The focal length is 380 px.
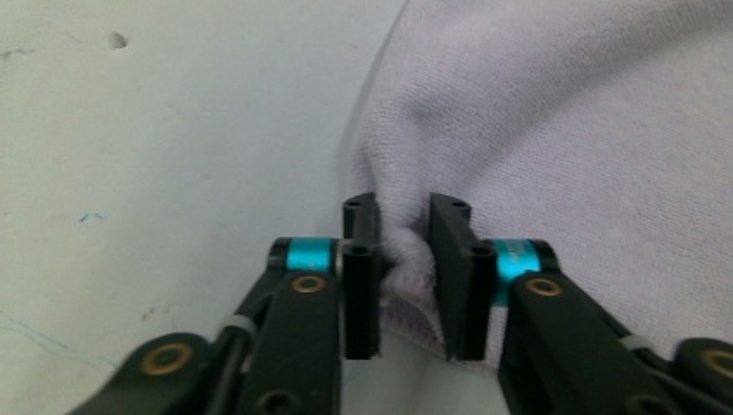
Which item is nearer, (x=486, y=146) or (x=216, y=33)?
(x=486, y=146)

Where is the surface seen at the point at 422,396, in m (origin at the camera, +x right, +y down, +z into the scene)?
(0.016, 0.054, 0.107)

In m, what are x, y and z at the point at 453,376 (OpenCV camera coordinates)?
(0.025, 0.049, 0.108)

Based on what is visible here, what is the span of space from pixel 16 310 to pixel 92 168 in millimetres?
46

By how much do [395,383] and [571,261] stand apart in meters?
0.059

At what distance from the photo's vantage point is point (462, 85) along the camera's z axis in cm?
9.7

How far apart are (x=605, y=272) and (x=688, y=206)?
0.046 meters

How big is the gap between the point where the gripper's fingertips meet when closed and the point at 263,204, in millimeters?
42

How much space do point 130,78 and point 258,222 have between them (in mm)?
64

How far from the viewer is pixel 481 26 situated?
0.102m

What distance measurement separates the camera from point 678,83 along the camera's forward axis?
10.5 centimetres

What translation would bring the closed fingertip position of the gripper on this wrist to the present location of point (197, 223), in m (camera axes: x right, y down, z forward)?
(-0.061, -0.002, 0.000)

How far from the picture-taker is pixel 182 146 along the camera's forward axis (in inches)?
4.64

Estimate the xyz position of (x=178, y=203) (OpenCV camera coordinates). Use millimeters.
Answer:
(-58, -1, 115)

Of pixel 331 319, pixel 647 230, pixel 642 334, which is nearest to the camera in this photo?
pixel 331 319

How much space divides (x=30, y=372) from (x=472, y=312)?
0.405 feet

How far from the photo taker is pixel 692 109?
0.103m

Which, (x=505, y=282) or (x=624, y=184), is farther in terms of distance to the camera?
(x=624, y=184)

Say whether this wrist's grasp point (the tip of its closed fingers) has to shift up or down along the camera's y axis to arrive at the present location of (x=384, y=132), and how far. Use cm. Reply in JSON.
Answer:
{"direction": "up", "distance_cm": 2.7}

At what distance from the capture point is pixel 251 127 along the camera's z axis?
0.119 meters

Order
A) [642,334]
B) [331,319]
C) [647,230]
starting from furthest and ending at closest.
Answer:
[647,230], [642,334], [331,319]

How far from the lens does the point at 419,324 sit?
0.314 feet

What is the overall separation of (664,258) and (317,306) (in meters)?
0.112

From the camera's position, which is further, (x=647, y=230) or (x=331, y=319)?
(x=647, y=230)

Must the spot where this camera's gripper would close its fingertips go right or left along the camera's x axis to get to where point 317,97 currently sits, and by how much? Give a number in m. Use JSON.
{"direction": "left", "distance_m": 0.026}

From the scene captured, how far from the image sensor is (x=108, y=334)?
108mm

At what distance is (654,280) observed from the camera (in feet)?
0.350
